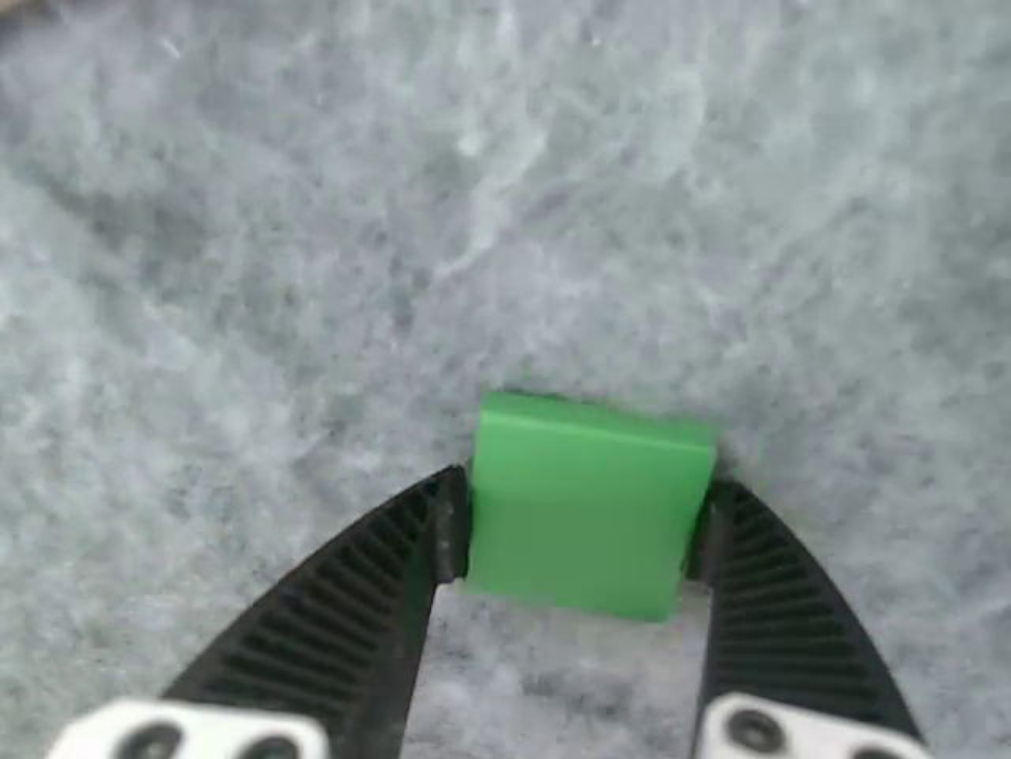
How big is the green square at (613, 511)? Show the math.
Physical span ≈ 3.4 cm
Edges: (472, 488), (692, 525)
Span in pixels = √((692 - 472)² + (525 - 488)²) = 223 px
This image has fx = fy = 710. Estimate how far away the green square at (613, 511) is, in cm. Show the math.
Depth = focal length × physical span / span in pixels = 710 × 3.4 / 223 = 10.8 cm
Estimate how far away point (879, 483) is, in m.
0.114
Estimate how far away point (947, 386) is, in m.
0.106
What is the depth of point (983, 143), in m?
0.091
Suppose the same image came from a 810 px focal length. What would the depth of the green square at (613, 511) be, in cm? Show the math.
Depth = focal length × physical span / span in pixels = 810 × 3.4 / 223 = 12.3 cm
